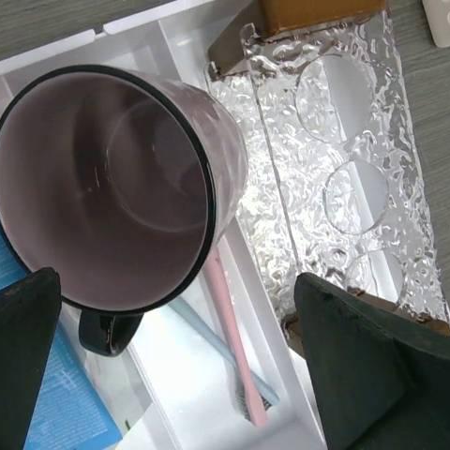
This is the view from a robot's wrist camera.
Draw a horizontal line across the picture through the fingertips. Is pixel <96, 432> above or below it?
below
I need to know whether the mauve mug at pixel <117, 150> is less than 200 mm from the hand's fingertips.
yes
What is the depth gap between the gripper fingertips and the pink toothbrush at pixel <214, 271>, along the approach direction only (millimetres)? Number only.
51
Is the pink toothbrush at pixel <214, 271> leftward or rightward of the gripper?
right
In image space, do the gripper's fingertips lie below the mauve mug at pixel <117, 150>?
yes
